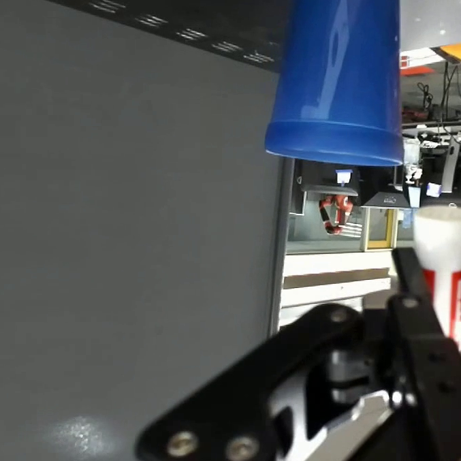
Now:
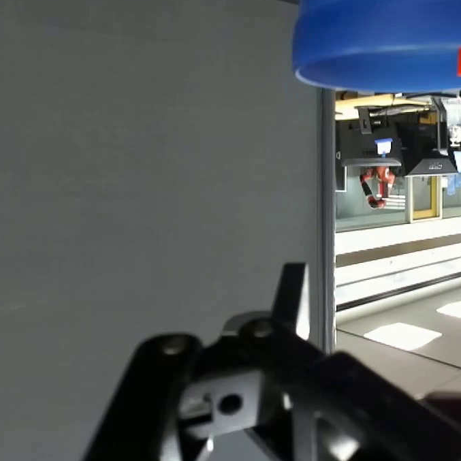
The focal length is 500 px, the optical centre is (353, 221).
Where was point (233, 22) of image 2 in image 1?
[219, 72]
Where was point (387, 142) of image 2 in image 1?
[346, 173]
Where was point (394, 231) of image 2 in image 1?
[348, 258]
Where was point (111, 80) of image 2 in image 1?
[118, 111]
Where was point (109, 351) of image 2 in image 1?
[90, 330]
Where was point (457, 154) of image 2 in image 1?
[412, 191]
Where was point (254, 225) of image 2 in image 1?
[219, 237]
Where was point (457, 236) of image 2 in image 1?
hidden
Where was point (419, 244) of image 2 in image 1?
[371, 272]
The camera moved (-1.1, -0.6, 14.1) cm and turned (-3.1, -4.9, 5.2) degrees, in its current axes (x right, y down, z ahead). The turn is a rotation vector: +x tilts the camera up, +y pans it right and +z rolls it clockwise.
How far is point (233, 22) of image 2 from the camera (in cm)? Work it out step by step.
In image 1: (219, 72)
Lens distortion: small
With the camera's turn undone = (219, 72) rotated by (3.1, 4.9, -5.2) degrees = (248, 56)
Parallax in y = 56 - 22 = 34 px
Pixels from centre = 56 - 221 = -165 px
Depth = (focal length * move down - pixels from centre * move ahead) / parallax = (500 * (-0.6) - (-165) * 14.1) / 34 = (-300 - (-2326.5)) / 34 = 2026.5 / 34 = 59.6 cm
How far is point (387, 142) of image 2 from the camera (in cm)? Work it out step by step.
In image 1: (346, 173)
Lens distortion: small
With the camera's turn undone = (346, 173) rotated by (3.1, 4.9, -5.2) degrees = (383, 144)
Parallax in x = 383 - 387 = -4 px, too small to triangulate
Depth: about 398.0 cm
